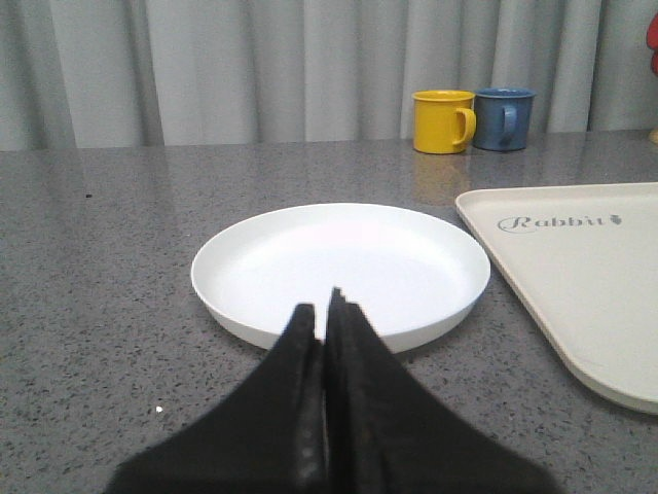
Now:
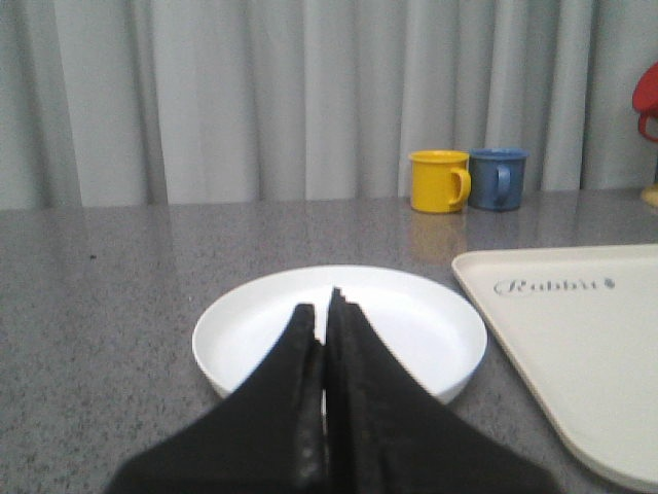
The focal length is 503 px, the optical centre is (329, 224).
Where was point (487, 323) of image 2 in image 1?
[491, 257]
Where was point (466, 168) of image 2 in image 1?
[471, 107]
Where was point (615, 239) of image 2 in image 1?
[622, 178]
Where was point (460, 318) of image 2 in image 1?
[463, 252]
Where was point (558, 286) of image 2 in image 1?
[563, 223]
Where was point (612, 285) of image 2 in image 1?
[618, 221]
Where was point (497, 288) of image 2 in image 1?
[500, 225]
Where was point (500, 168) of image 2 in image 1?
[506, 107]
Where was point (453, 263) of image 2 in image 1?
[457, 201]
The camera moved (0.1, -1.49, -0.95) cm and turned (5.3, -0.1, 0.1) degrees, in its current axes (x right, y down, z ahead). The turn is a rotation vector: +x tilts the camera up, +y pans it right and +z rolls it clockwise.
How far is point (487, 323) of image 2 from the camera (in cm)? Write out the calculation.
In image 1: (491, 257)
Lens distortion: small
With the camera's turn undone = (491, 257) rotated by (-5.3, 0.1, -0.1) degrees = (494, 304)
Parallax in y = 304 - 323 = -19 px
Pixels from centre = 304 - 224 = 80 px
Depth = (focal length * move down - pixels from centre * move ahead) / parallax = (503 * (-1.49) - 80 * (-0.95)) / (-19) = (-749.47 - (-76)) / (-19) = -673.47 / (-19) = 35.4 cm
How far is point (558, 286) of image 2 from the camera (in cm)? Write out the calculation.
In image 1: (563, 223)
Lens distortion: small
With the camera's turn undone = (563, 223) rotated by (-5.3, 0.1, -0.1) degrees = (565, 269)
Parallax in y = 269 - 286 = -17 px
Pixels from centre = 269 - 224 = 45 px
Depth = (focal length * move down - pixels from centre * move ahead) / parallax = (503 * (-1.49) - 45 * (-0.95)) / (-17) = (-749.47 - (-42.75)) / (-17) = -706.72 / (-17) = 41.6 cm
